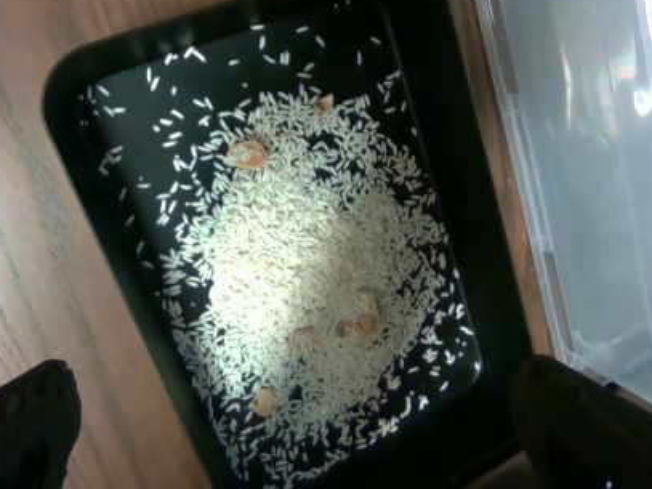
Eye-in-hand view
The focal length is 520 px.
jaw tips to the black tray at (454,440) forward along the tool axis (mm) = 155
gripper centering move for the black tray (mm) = right 101, then down 204
